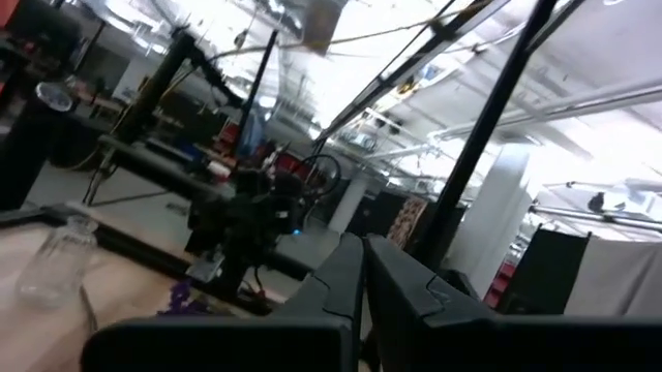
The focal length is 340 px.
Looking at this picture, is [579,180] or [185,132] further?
[185,132]

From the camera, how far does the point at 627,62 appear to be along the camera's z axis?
269.1cm

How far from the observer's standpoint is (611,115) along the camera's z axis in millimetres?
3191

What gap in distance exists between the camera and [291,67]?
191.65 inches

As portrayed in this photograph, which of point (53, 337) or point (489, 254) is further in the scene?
point (489, 254)

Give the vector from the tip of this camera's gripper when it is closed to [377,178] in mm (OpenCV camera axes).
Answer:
(713, -200, 5502)

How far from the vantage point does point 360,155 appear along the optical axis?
18.426ft

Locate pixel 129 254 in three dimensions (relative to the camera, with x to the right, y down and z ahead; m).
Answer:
(-0.408, 0.132, 0.665)

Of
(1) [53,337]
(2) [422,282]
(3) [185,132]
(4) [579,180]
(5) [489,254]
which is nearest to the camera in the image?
(2) [422,282]

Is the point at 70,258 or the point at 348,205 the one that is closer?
the point at 70,258

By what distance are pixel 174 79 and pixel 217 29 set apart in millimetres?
3982

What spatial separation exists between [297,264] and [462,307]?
105.2 centimetres

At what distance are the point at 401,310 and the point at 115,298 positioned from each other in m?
0.592

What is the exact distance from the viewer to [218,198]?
549 mm

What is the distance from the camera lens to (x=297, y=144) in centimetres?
542.4

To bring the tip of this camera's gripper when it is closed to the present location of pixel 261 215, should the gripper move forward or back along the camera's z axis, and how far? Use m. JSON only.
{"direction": "forward", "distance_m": 0.406}

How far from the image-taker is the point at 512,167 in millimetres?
4036

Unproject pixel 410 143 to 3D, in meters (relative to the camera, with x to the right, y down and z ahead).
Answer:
(1.268, -0.764, 5.565)

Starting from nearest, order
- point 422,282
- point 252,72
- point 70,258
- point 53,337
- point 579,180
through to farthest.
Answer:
point 422,282 < point 53,337 < point 70,258 < point 252,72 < point 579,180

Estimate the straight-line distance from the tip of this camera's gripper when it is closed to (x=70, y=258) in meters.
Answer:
0.491

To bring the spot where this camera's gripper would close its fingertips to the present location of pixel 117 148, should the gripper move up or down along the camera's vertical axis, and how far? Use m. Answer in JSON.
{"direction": "up", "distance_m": 0.138}

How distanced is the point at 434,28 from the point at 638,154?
8.413ft

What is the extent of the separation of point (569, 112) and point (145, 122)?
372.7 centimetres

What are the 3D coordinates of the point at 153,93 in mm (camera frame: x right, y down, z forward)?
(-552, -293, 1019)

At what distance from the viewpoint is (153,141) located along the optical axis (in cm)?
118.4

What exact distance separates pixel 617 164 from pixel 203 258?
469.3 cm

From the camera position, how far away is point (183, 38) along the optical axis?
3.292 feet
